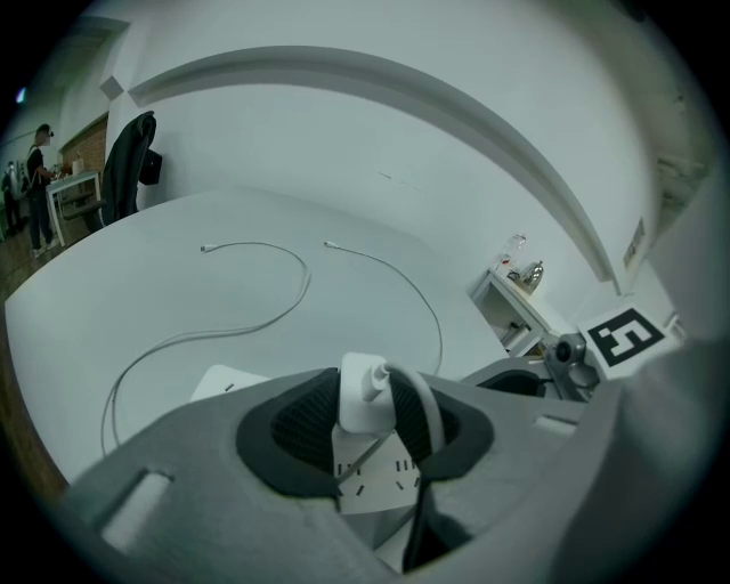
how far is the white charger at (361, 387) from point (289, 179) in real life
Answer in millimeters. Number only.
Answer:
1050
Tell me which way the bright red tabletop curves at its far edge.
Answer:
The tabletop is white, not bright red, and its far edge bows outward away from the camera.
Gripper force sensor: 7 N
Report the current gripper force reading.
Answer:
7 N
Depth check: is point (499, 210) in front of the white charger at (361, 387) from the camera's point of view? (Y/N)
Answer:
N
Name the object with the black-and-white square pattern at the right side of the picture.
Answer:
A printed fiducial marker
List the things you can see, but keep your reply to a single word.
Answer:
Cables
